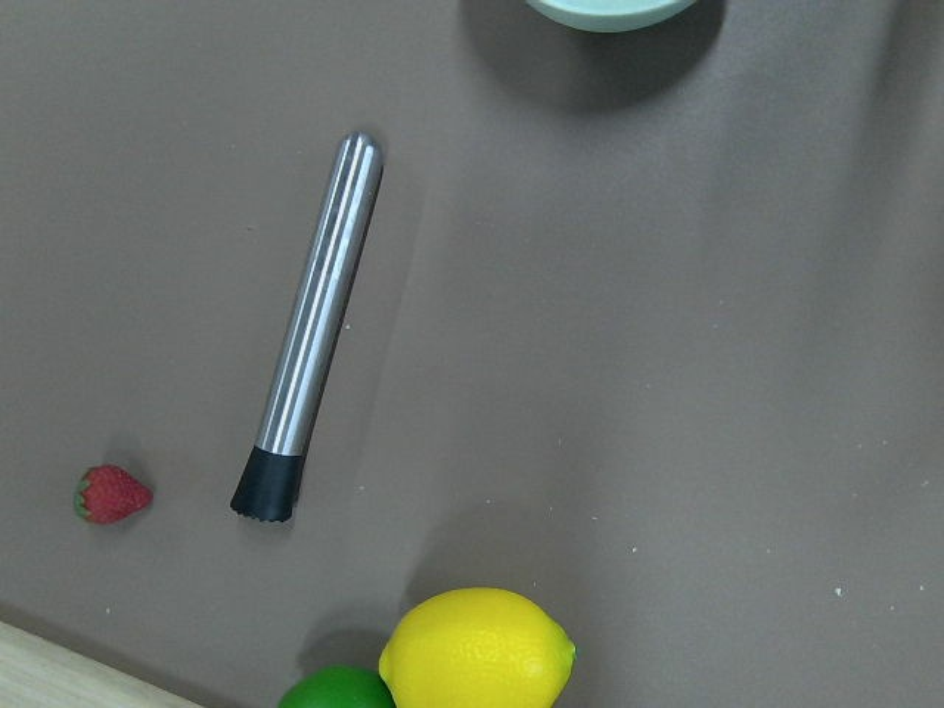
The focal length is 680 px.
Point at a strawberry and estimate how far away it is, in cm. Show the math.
Position in the image: (109, 494)
Opposite edges: (83, 478), (129, 514)
Size in the image = √((129 - 83)² + (514 - 478)²) = 58 px
Actual size ≈ 3.1 cm
Distance from the camera = focal length × actual size / size in the image = 680 × 3.1 / 58 = 36.3 cm
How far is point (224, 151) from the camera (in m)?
0.386
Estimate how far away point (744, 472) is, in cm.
33.6
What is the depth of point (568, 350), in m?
0.352
